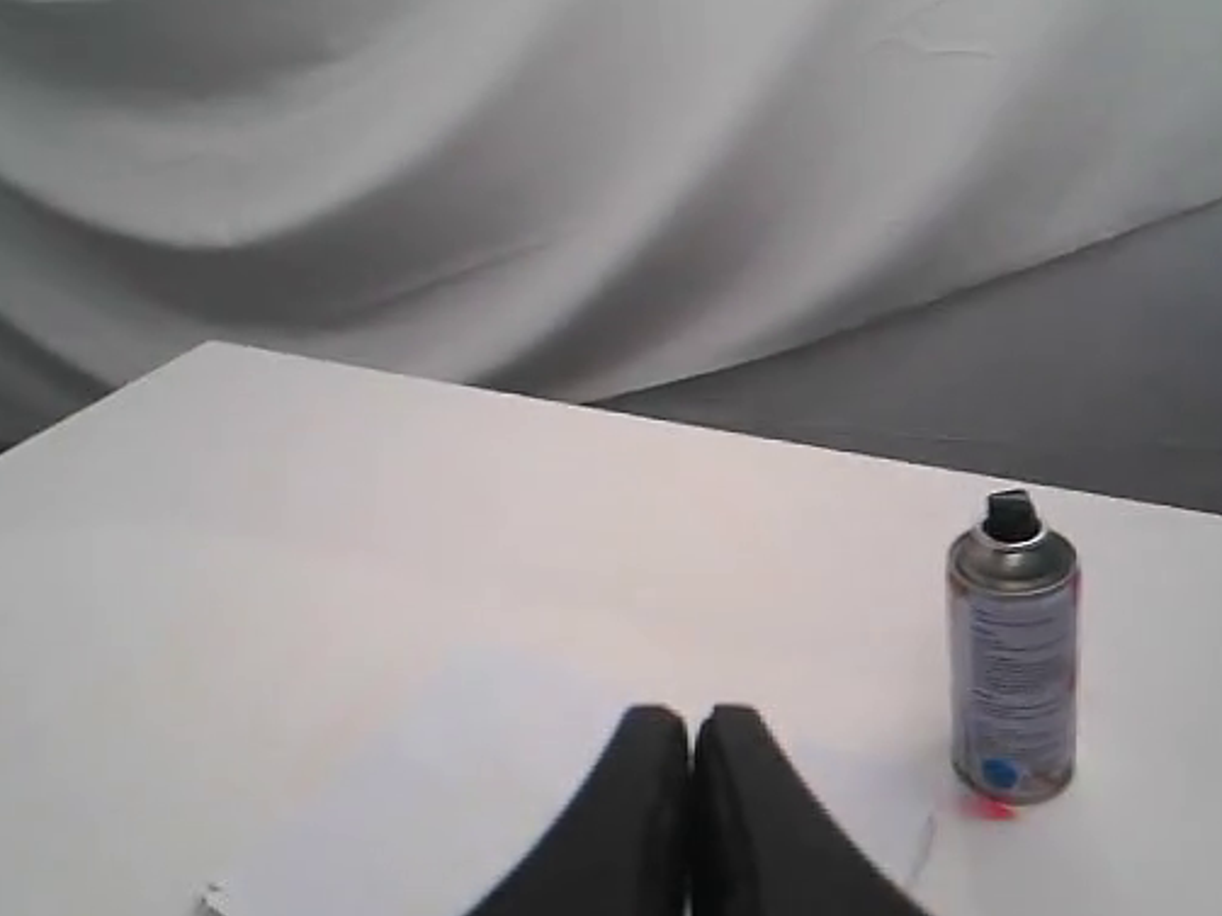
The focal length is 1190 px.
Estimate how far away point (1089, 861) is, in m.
0.56
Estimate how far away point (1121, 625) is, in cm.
69.6
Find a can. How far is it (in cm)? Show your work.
Pixel: (1011, 569)
Endpoints: (951, 646), (1077, 646)
Span in pixels = 1077 - 951 = 126 px
Actual span: about 5.6 cm
Depth = focal length * actual span / span in pixels = 1190 * 5.6 / 126 = 52.9 cm
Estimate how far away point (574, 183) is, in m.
1.19
